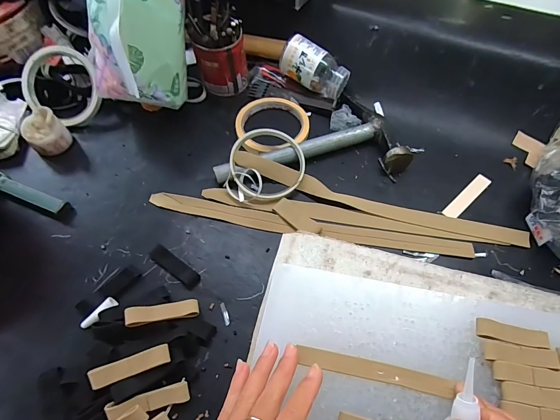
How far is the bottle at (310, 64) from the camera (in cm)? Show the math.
Edges: (284, 48), (345, 87)
Real size ≈ 9.6 cm
Size in the image = √((345 - 284)² + (87 - 48)²) = 72 px
Focal length ≈ 330 px
Distance from the camera = focal length × real size / size in the image = 330 × 9.6 / 72 = 44.0 cm
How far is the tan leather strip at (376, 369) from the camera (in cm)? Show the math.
Edges: (298, 353), (455, 390)
Real size ≈ 12.9 cm
Size in the image = √((455 - 298)² + (390 - 353)²) = 161 px
Distance from the camera = focal length × real size / size in the image = 330 × 12.9 / 161 = 26.4 cm
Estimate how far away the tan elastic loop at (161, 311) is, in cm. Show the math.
Edges: (124, 318), (199, 306)
Real size ≈ 6.9 cm
Size in the image = √((199 - 124)² + (318 - 306)²) = 76 px
Distance from the camera = focal length × real size / size in the image = 330 × 6.9 / 76 = 30.0 cm
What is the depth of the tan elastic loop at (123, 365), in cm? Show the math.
Edges: (89, 382), (169, 352)
Real size ≈ 7.1 cm
Size in the image = √((169 - 89)² + (382 - 352)²) = 85 px
Distance from the camera = focal length × real size / size in the image = 330 × 7.1 / 85 = 27.6 cm
